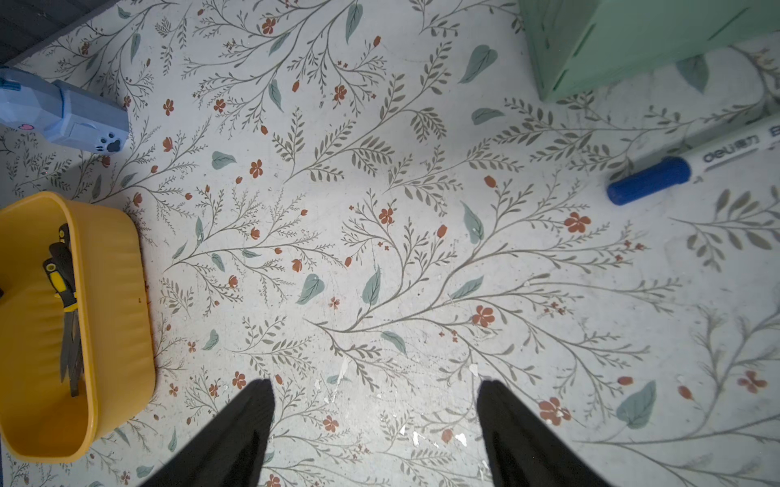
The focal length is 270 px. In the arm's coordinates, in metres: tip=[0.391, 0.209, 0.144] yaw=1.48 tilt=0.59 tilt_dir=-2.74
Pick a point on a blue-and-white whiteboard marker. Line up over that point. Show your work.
Blue-and-white whiteboard marker: pixel (627, 191)
Going straight down, the gripper lands at: (430, 313)
Offset right in the image ≈ 0.128 m
Offset up in the image ≈ 0.084 m
Image right, in the arm's axes = (cos(yaw), sin(yaw)) = (cos(1.48), sin(1.48)) = (0.091, 0.996)
Image up, in the arm's axes = (-sin(yaw), cos(yaw)) = (-0.996, 0.091)
Move = offset right × image right + offset up × image up = 0.128 × (0.091, 0.996) + 0.084 × (-0.996, 0.091) = (-0.072, 0.135) m
Goal = tip + move = (0.391, 0.209) + (-0.072, 0.135) = (0.319, 0.344) m
Length of the move = √((-0.072)² + 0.135²) = 0.153 m
Lined up already (within 0.02 m)? 0.153 ≥ 0.02, so no
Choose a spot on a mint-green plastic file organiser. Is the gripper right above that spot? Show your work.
Mint-green plastic file organiser: pixel (594, 41)
Going straight down, the gripper lands at: (430, 313)
Offset right in the image ≈ 0.093 m
Offset up in the image ≈ 0.149 m
Image right, in the arm's axes = (cos(yaw), sin(yaw)) = (cos(1.48), sin(1.48)) = (0.091, 0.996)
Image up, in the arm's axes = (-sin(yaw), cos(yaw)) = (-0.996, 0.091)
Move = offset right × image right + offset up × image up = 0.093 × (0.091, 0.996) + 0.149 × (-0.996, 0.091) = (-0.140, 0.106) m
Goal = tip + move = (0.391, 0.209) + (-0.140, 0.106) = (0.251, 0.315) m
Length of the move = √((-0.140)² + 0.106²) = 0.176 m
Lined up (within 0.02 m)? 0.176 ≥ 0.02, so no
